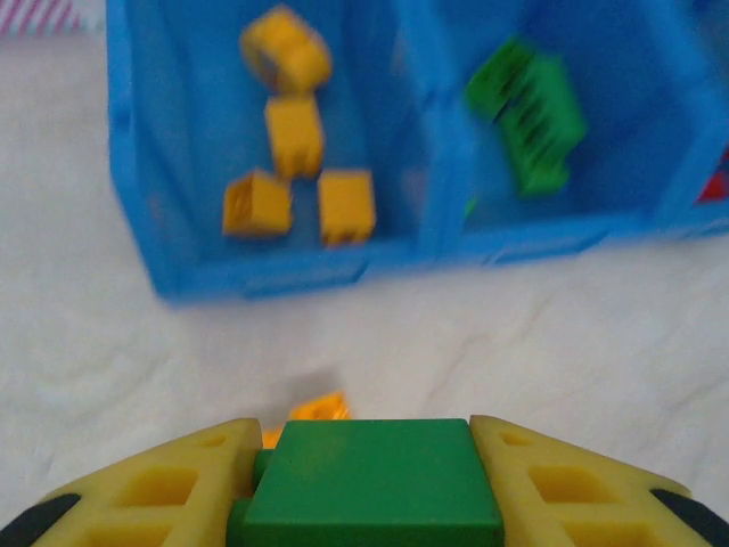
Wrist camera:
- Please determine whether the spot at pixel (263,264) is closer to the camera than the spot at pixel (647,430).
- yes
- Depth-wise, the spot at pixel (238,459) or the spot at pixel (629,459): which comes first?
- The closer one is the spot at pixel (238,459).
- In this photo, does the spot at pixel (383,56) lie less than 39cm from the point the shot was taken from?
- yes
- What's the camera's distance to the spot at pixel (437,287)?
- Maybe 30.8cm.
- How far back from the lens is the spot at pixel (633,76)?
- Looks like 28.0cm.
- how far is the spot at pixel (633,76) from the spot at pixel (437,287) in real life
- Best guess: 18.2cm.
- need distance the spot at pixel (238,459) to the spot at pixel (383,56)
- I get 25.6cm.
